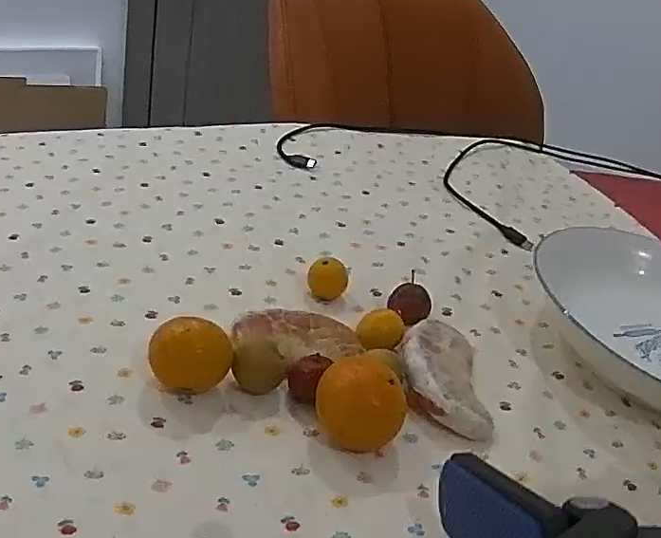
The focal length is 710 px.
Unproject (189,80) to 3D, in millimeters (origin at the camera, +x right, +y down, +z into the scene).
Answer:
(-365, -505, 1806)

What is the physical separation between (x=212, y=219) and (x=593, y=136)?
1167 mm

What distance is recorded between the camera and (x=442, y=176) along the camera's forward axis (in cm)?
65.1

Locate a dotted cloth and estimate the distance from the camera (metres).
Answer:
(28, 266), 0.406 metres

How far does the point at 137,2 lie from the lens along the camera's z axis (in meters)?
1.659

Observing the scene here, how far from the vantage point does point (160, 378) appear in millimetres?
324

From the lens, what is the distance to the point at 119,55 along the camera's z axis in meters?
1.715

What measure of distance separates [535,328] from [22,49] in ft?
5.171

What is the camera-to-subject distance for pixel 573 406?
378mm

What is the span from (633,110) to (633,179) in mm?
626

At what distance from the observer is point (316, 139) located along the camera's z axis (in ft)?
2.229

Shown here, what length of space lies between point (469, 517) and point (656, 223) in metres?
0.635

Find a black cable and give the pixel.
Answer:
(474,206)

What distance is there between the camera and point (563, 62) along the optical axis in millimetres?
1504

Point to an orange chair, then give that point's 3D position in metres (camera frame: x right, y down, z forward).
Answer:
(398,58), at (0.096, -0.278, 0.908)

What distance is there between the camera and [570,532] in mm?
88

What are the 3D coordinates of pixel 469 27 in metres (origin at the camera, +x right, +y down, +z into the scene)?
(0.204, -0.336, 0.943)

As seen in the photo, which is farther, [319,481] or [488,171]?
[488,171]

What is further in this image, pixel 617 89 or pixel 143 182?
pixel 617 89

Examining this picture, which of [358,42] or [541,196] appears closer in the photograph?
[541,196]
